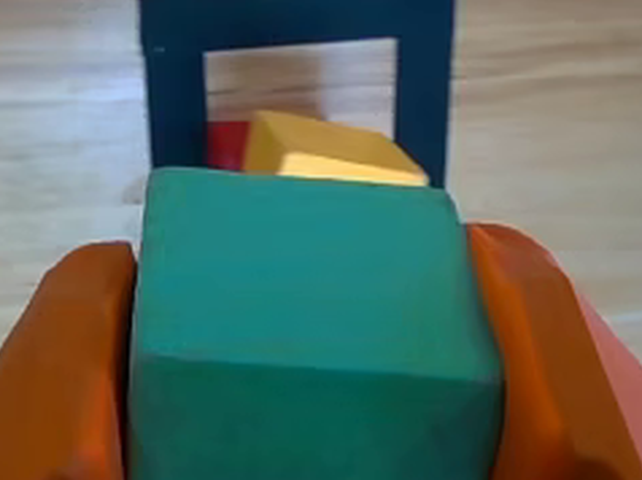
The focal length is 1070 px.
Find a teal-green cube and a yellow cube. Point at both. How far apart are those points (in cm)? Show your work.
Teal-green cube: at (316, 384), depth ≈ 11.4 cm
Yellow cube: at (287, 146), depth ≈ 27.3 cm
Offset across the image ≈ 3.6 cm
Depth offset = 27.3 − 11.4 = 15.9 cm
Straight-line distance = √(offset across the image² + depth offset²) = √(3.6² + 15.9²) = 16.3 cm
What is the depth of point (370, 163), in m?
0.28
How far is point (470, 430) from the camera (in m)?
0.12
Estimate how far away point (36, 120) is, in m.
0.34
